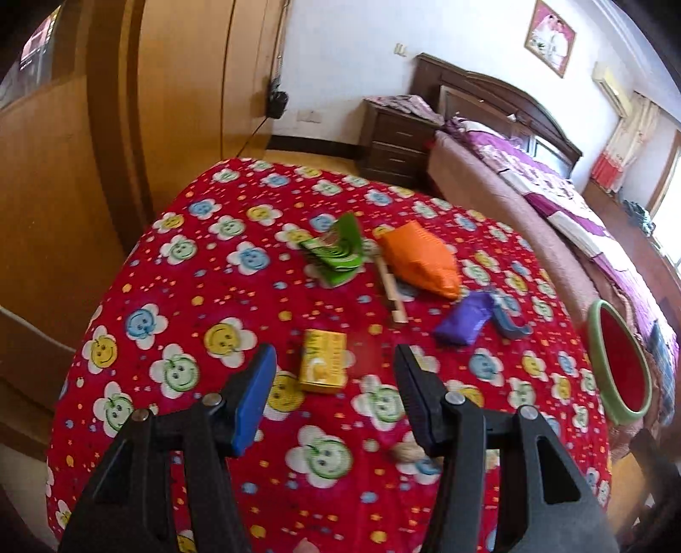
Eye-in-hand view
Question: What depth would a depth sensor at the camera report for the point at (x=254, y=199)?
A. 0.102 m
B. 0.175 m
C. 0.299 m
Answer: C

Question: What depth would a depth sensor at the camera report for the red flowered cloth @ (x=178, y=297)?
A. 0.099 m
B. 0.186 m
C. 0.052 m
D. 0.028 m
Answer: B

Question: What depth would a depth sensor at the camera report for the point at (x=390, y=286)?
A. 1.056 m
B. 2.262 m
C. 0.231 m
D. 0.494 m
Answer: C

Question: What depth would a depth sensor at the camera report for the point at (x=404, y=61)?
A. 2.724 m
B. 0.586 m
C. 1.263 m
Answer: C

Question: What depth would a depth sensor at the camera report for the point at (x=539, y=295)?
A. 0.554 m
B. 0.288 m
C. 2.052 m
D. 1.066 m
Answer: B

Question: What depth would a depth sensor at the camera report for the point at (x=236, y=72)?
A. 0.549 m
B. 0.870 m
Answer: A

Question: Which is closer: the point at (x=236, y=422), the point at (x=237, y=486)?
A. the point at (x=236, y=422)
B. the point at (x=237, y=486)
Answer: A

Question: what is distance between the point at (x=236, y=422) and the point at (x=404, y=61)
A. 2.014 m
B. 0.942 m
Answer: A

